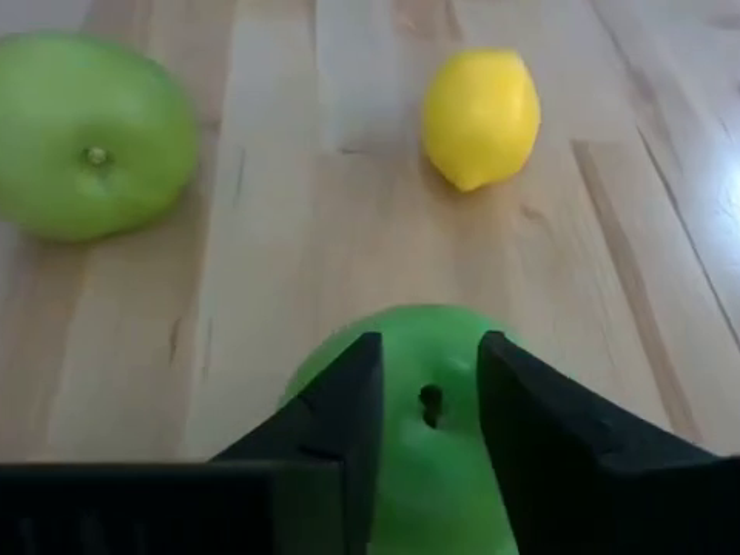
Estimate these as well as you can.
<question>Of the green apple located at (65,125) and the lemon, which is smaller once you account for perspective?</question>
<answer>The lemon.</answer>
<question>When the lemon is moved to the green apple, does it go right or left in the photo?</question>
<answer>Left.</answer>
